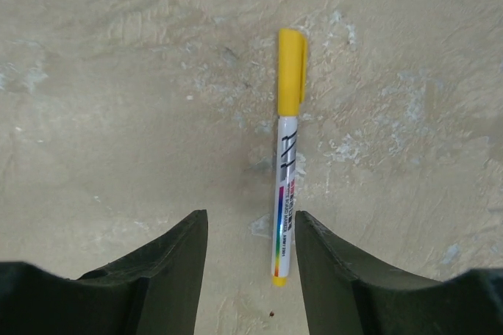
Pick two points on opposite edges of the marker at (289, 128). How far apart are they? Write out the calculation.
Physical size: about 14.0 cm
Opposite edges: (285, 284), (293, 30)
Size in the image = sqrt((293 - 285)^2 + (284 - 30)^2) = 254 px
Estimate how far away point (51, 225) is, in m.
0.18
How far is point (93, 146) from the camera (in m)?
0.17
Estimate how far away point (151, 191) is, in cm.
17.9
